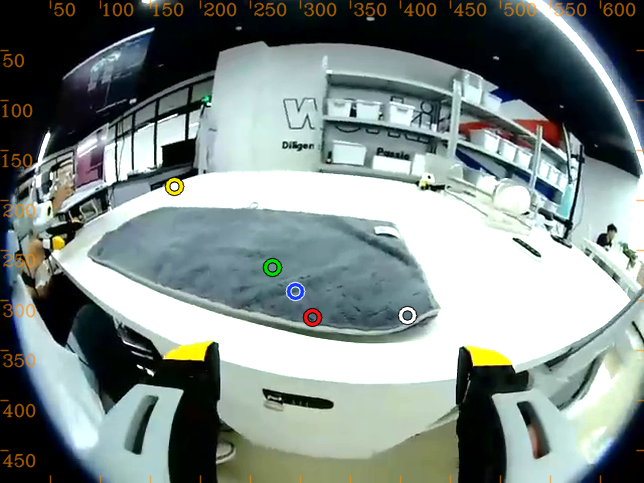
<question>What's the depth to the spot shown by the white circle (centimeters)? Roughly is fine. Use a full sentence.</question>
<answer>The spot shown by the white circle sits 20 cm from the camera.</answer>
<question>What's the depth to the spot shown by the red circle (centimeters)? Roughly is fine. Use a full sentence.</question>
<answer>The z-distance from the camera to the spot shown by the red circle is 20 cm.</answer>
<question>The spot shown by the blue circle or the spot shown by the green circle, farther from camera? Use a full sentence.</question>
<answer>Comparing the spot shown by the blue circle with the spot shown by the green circle, the object at greater depth is the spot shown by the green circle.</answer>
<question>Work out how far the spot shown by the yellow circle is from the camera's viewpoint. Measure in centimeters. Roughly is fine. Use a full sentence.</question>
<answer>The range from the camera to the spot shown by the yellow circle is 88 cm.</answer>
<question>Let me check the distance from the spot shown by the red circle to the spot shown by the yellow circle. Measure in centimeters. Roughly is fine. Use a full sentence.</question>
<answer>The segment joining the spot shown by the red circle and the spot shown by the yellow circle has a length of 115 cm.</answer>
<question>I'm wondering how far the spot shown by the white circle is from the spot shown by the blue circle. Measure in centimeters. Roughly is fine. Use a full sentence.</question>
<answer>The distance of the spot shown by the blue circle from the spot shown by the white circle is about 12 cm.</answer>
